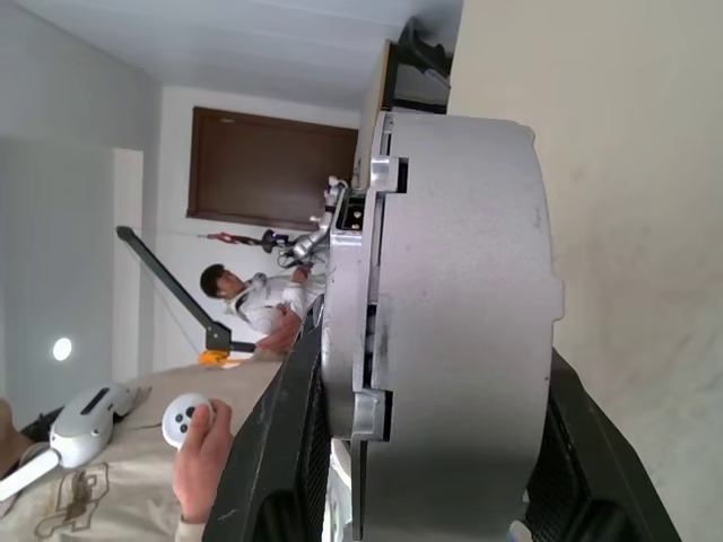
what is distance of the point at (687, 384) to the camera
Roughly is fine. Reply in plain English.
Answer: The point at (687, 384) has a depth from the camera of 19 cm.
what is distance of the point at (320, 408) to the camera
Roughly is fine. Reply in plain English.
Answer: The point at (320, 408) has a depth from the camera of 7 cm.
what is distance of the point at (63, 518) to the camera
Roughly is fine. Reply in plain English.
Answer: The point at (63, 518) has a depth from the camera of 51 cm.
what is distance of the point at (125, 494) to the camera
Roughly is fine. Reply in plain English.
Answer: The point at (125, 494) has a depth from the camera of 53 cm.
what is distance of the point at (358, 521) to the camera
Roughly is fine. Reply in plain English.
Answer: The point at (358, 521) has a depth from the camera of 7 cm.
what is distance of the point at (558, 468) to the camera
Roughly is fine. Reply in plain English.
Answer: The point at (558, 468) has a depth from the camera of 6 cm.
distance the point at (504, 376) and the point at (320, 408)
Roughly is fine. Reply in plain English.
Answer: A straight line from the point at (504, 376) to the point at (320, 408) would be 3 cm long.
